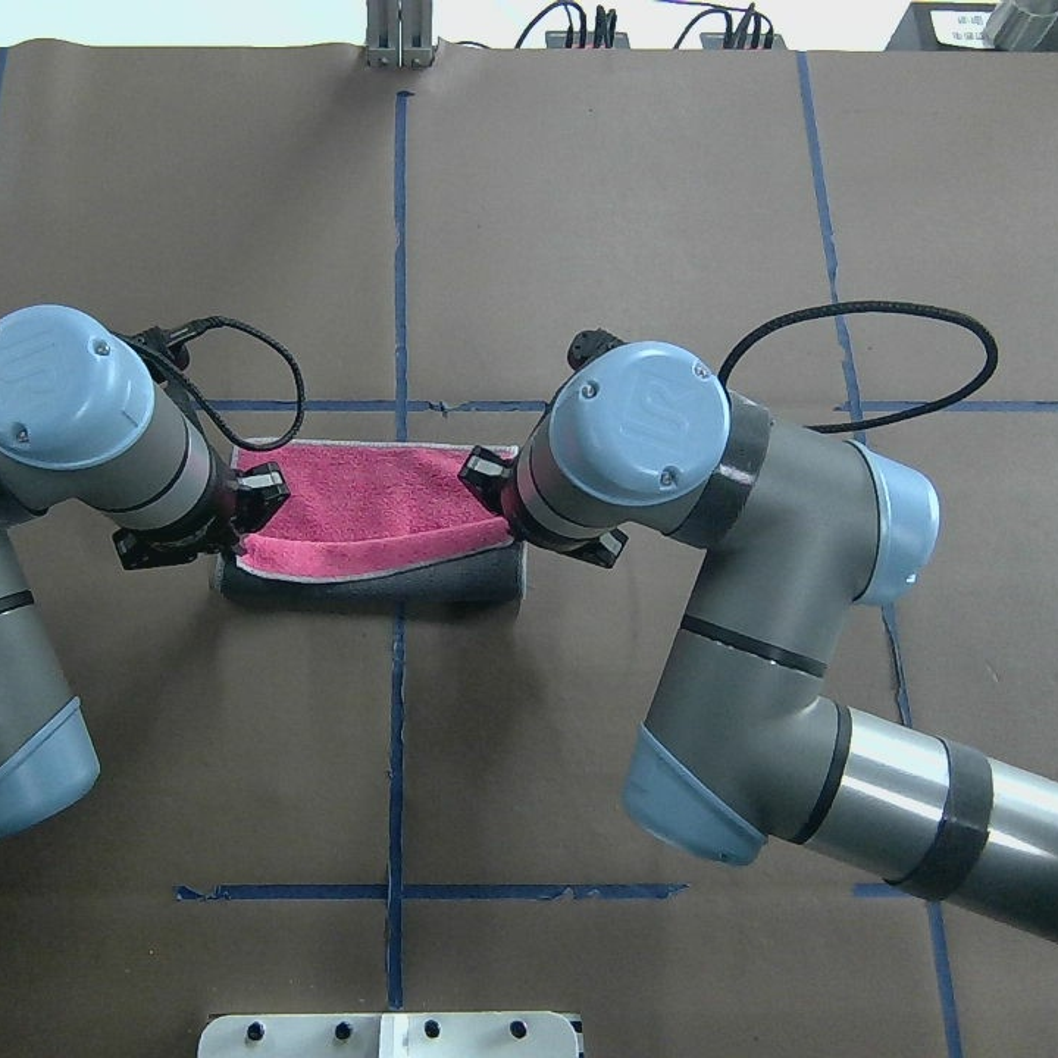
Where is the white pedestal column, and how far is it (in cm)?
(221, 1035), 70.9 cm
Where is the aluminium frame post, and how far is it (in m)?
(398, 33), 0.992 m
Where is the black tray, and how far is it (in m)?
(925, 28), 1.105 m
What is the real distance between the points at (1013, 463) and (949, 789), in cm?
51.1
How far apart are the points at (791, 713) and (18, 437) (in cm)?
38.8
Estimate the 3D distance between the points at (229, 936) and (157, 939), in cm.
5.1
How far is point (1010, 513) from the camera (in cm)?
86.4
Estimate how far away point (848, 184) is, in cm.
98.3
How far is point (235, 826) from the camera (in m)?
0.768
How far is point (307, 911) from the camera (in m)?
0.750
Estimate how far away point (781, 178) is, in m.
0.986
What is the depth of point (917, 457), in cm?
88.9
